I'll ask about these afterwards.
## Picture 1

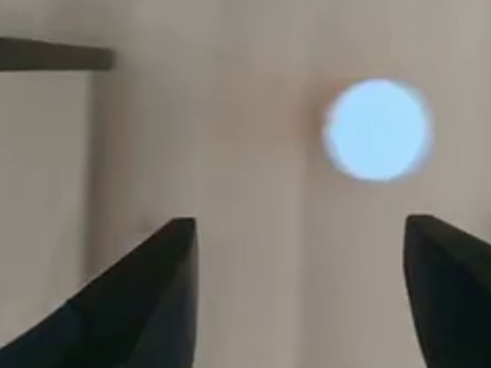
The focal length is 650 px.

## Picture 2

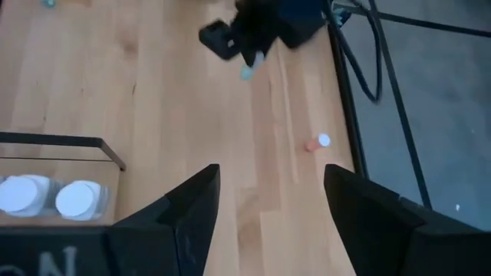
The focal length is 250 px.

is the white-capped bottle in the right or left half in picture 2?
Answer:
Left
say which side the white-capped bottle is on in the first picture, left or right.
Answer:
Right
